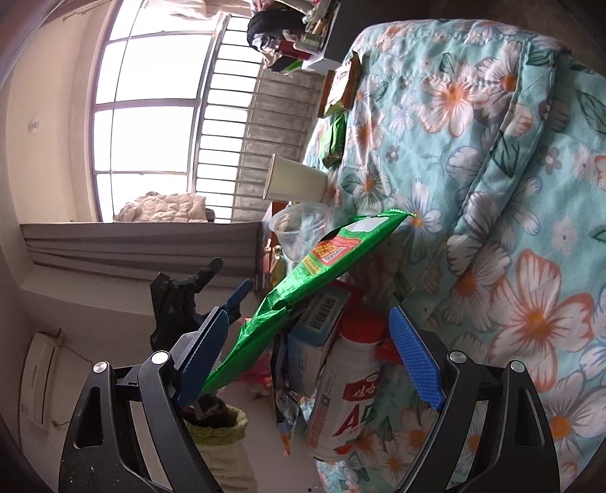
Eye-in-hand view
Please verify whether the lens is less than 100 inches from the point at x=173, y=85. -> Yes.
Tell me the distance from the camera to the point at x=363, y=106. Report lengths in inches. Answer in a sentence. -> The camera is 9.1 inches from the point at x=363, y=106.
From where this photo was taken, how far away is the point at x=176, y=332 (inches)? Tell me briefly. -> 11.2 inches from the camera.
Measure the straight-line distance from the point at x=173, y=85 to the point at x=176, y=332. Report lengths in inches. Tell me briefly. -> Estimated: 92.7 inches.
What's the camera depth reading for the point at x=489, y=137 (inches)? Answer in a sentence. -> Its depth is about 3.9 inches.
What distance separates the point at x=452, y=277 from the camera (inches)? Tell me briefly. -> Maybe 5.3 inches.
